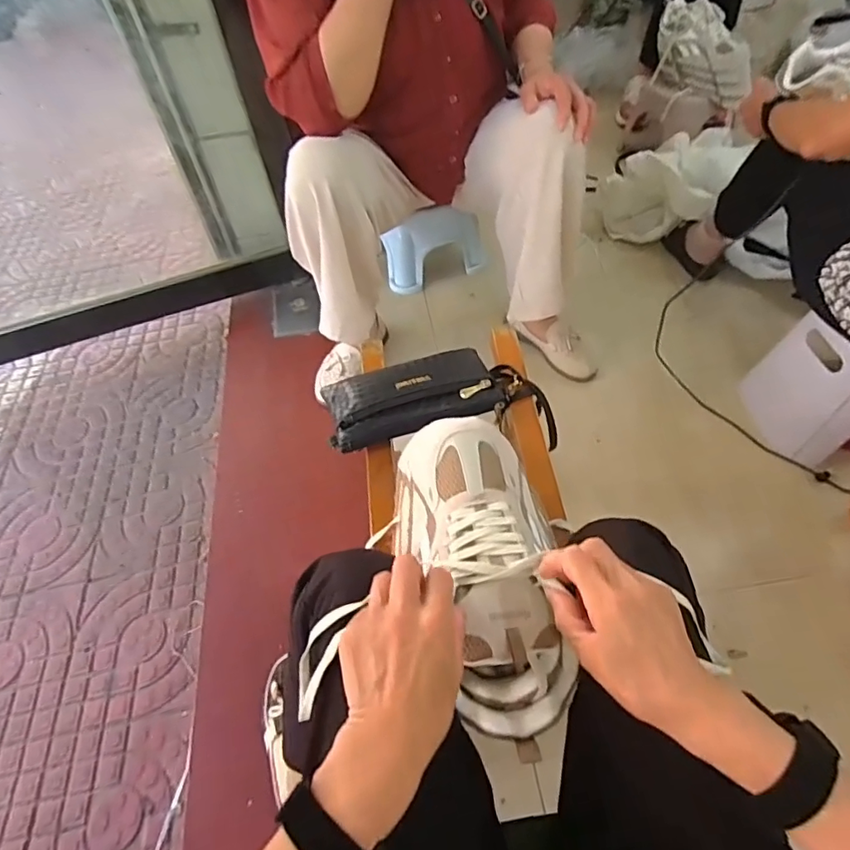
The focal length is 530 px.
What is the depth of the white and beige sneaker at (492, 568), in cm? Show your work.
Edge pixels: (428, 424), (547, 729)
Real span parallel to the image plane ≈ 28.9 cm
Span in pixels = √((547 − 428)² + (729 − 424)²) = 327 px
Depth = focal length × real span / span in pixels = 530 × 28.9 / 327 = 46.8 cm
